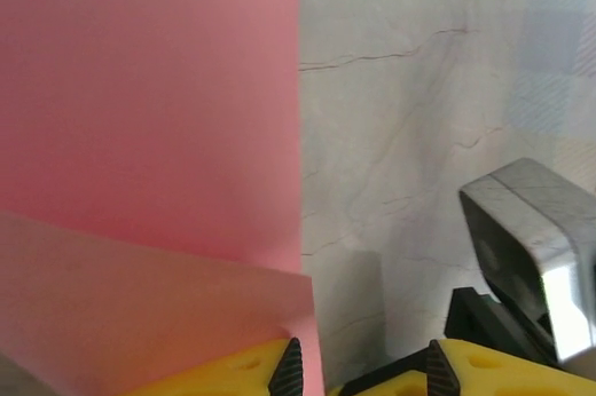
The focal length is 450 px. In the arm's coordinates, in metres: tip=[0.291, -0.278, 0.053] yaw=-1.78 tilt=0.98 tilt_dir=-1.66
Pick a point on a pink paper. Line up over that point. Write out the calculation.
Pink paper: pixel (149, 36)
Going straight down, the gripper lands at: (276, 322)
Offset right in the picture ≈ -0.017 m
Offset up in the picture ≈ 0.064 m
Picture right, in the arm's axes = (cos(yaw), sin(yaw)) = (cos(-1.78), sin(-1.78)) = (-0.208, -0.978)
Picture up, in the arm's axes = (-sin(yaw), cos(yaw)) = (0.978, -0.208)
Move = offset right × picture right + offset up × picture up = -0.017 × (-0.208, -0.978) + 0.064 × (0.978, -0.208) = (0.066, 0.003) m
Target = tip + move = (0.291, -0.278) + (0.066, 0.003) = (0.357, -0.275) m
Length of the move = √(0.066² + 0.003²) = 0.066 m
Lined up before the move (within 0.02 m)? 0.066 ≥ 0.02, so no
